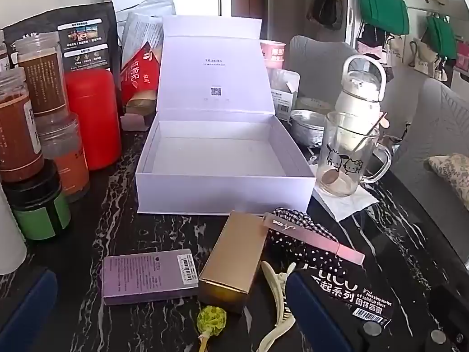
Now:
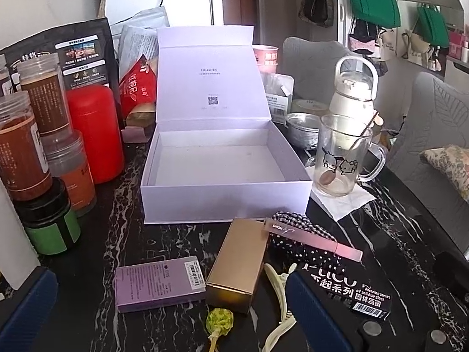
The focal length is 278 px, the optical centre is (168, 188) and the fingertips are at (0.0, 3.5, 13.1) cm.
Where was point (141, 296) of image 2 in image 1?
[129, 289]
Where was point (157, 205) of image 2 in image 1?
[152, 194]
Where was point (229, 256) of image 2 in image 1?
[225, 252]
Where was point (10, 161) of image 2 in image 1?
[0, 139]
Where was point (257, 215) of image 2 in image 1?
[256, 210]
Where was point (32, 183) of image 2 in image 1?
[22, 163]
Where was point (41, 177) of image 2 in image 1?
[32, 157]
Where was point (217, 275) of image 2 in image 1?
[211, 271]
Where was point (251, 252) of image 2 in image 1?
[248, 249]
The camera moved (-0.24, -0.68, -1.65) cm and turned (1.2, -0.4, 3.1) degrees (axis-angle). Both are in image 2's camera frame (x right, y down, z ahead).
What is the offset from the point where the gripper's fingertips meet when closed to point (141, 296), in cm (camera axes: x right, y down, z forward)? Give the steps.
In image 1: (129, 289)
Lens distortion: small
Corrected for the turn = (129, 289) rotated by (-1.2, 0.4, -3.1) degrees = (136, 297)
Parallax in x = 136 − 141 = -5 px, too small to triangulate
Estimated depth ≈ 25.5 cm
Right of the camera ≈ -2.6 cm
Down from the camera ≈ 10.5 cm
Offset = (right, down, depth) − fingertips = (-2.6, 10.5, 25.5) − (0.0, 3.5, 13.1) = (-2.6, 7.0, 12.4) cm
Between the fingers? no
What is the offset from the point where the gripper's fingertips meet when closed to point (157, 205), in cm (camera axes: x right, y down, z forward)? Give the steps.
In image 1: (152, 194)
Lens distortion: small
Corrected for the turn = (152, 194) rotated by (-1.2, 0.4, -3.1) degrees = (154, 201)
Parallax in y = 201 − 205 = -4 px, too small to triangulate
Estimated depth ≈ 35.0 cm
Right of the camera = (x − centre x) × depth ÷ focal length = (157 − 168) × 35.0 ÷ 278 = -1.4 cm
Down from the camera = (y − centre y) × depth ÷ focal length = (205 − 188) × 35.0 ÷ 278 = 2.1 cm
Offset = (right, down, depth) − fingertips = (-1.4, 2.1, 35.0) − (0.0, 3.5, 13.1) = (-1.4, -1.4, 21.9) cm
Between the fingers? no
